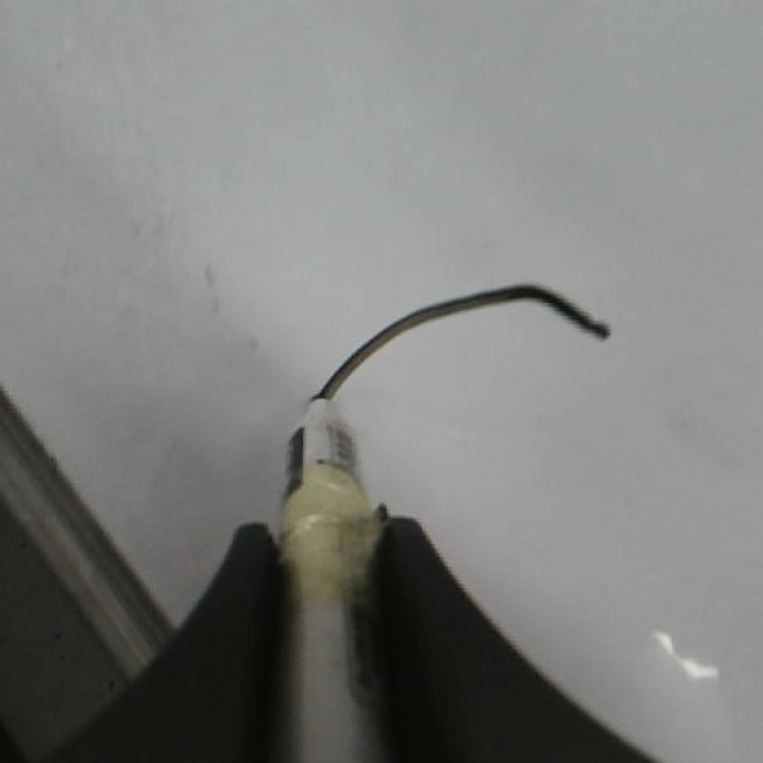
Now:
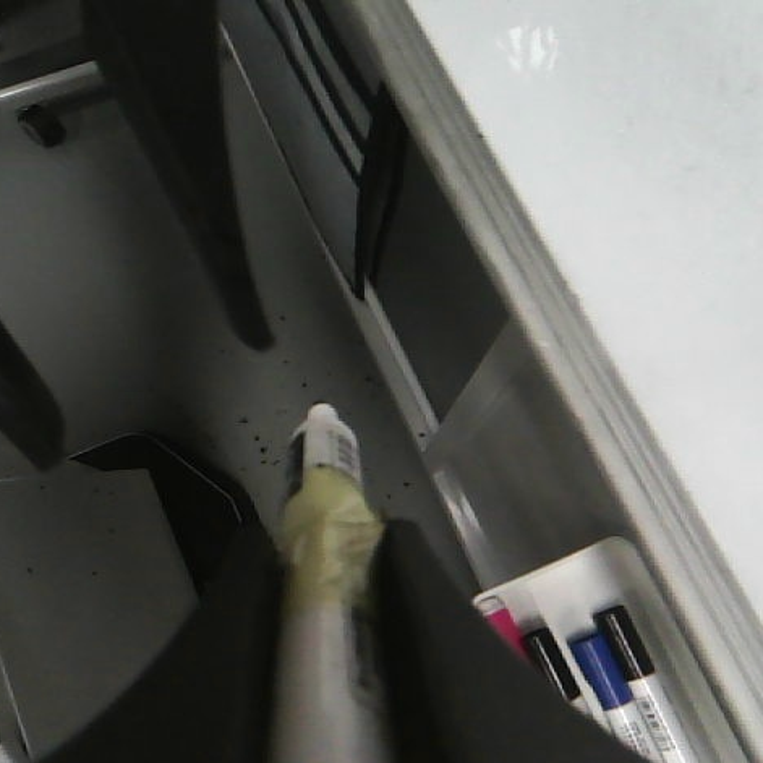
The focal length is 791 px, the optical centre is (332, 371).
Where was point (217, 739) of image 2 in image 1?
on the gripper
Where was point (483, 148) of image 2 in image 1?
out of view
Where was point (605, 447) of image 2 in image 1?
[105, 623]
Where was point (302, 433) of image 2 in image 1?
moved
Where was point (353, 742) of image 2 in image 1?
moved
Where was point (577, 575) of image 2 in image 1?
hidden
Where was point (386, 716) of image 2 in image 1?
on the gripper
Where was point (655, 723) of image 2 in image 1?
out of view
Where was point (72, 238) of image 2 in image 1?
out of view
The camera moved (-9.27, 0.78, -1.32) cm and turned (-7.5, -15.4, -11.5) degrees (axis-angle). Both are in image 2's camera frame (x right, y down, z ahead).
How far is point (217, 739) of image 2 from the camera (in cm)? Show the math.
Match in image 1: it moves with the camera, so can't triangulate
Depth by eye: about 6.6 cm
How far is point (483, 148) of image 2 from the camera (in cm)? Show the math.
Match in image 1: out of view, so can't triangulate
Depth by eye: about 26.8 cm
